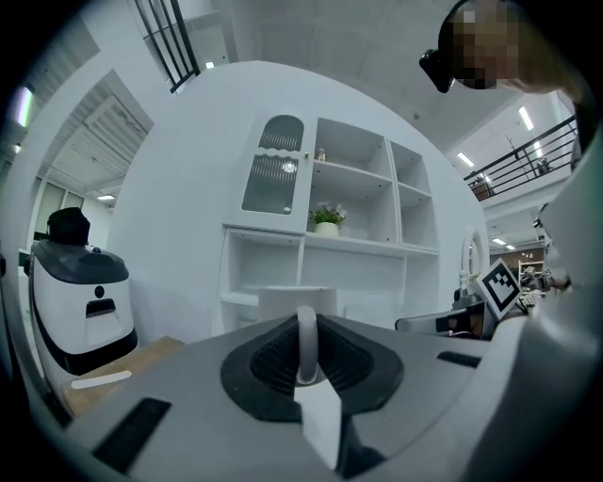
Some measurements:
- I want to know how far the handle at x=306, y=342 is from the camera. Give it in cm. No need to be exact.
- 9 cm
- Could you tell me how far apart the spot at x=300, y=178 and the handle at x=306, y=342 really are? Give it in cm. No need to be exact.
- 53 cm
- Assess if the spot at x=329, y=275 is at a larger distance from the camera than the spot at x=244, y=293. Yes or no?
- yes
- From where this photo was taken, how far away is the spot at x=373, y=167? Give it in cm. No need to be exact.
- 74 cm
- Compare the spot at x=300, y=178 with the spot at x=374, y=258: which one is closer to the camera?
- the spot at x=300, y=178
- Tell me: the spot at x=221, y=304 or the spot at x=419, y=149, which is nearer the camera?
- the spot at x=221, y=304
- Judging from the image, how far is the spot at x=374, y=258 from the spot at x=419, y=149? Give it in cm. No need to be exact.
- 126 cm
